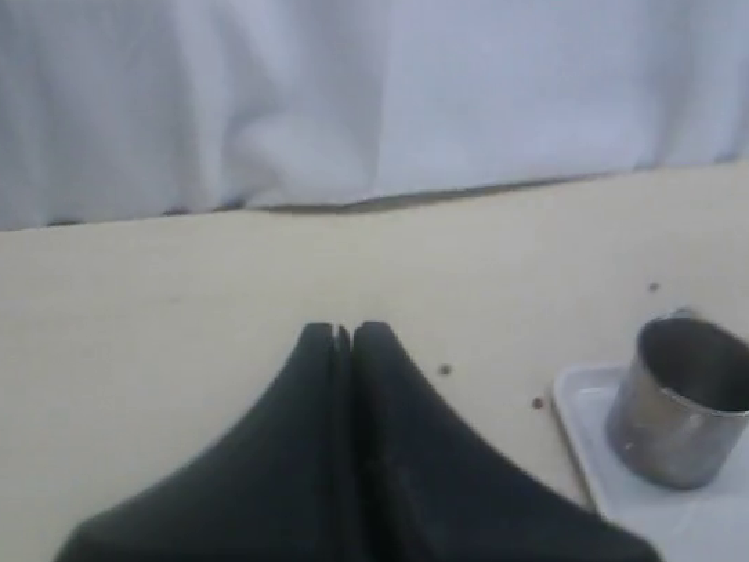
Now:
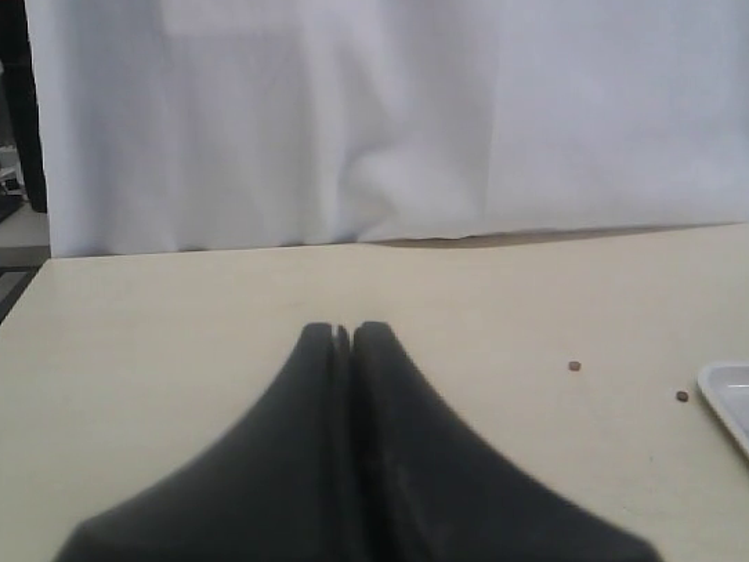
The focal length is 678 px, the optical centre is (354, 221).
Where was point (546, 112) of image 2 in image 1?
[438, 81]
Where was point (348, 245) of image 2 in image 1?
[236, 212]
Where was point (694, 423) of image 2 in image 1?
[545, 433]
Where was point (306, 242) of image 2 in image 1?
[189, 210]
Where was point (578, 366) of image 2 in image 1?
[448, 369]
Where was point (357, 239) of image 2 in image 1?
[244, 205]
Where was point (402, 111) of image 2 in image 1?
[287, 81]
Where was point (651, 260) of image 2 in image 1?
[532, 228]
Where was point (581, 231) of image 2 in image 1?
[469, 190]
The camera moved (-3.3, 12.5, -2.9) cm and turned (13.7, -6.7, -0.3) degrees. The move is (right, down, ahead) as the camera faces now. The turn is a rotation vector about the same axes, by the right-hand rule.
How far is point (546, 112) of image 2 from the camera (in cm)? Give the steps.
Same point in image 1: (438, 81)
Lens distortion: small
Without the rotation = (438, 81) rotated by (-13.7, 6.7, 0.3) degrees = (518, 245)
Disparity in y = 245 - 112 = 133 px
Pixels from centre = 245 - 221 = 24 px
Depth = (focal length * move down - pixels from centre * move ahead) / disparity = (678 * 12.5 - 24 * (-2.9)) / 133 = (8475 - (-69.6)) / 133 = 8544.6 / 133 = 64.2 cm
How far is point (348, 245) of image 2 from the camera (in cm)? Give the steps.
Same point in image 1: (236, 212)
Lens distortion: small
Without the rotation = (236, 212) rotated by (-13.7, 6.7, 0.3) degrees = (314, 376)
Disparity in y = 376 - 245 = 131 px
Pixels from centre = 376 - 221 = 155 px
Depth = (focal length * move down - pixels from centre * move ahead) / disparity = (678 * 12.5 - 155 * (-2.9)) / 131 = (8475 - (-449.5)) / 131 = 8924.5 / 131 = 68.1 cm
